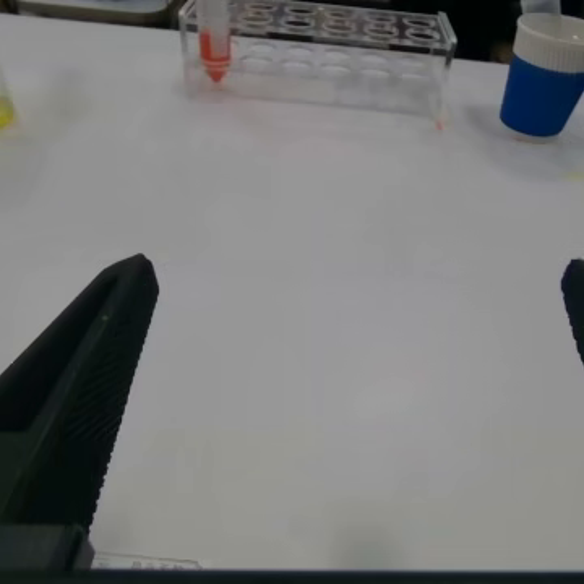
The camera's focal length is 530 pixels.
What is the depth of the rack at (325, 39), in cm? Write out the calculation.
Physical span ≈ 24.9 cm
Opposite edges: (179, 30), (448, 72)
Span in the image = √((448 - 179)² + (72 - 30)²) = 272 px
Distance from the camera = focal length · physical span / span in the image = 530 · 24.9 / 272 = 48.5 cm
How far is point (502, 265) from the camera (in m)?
0.356
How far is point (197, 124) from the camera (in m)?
0.462
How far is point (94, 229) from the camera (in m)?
0.348
